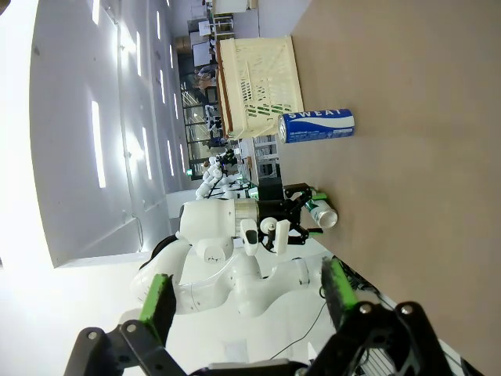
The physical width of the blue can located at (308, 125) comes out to 5 centimeters.
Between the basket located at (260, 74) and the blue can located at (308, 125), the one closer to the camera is the blue can.
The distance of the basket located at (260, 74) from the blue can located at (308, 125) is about 31 centimeters.
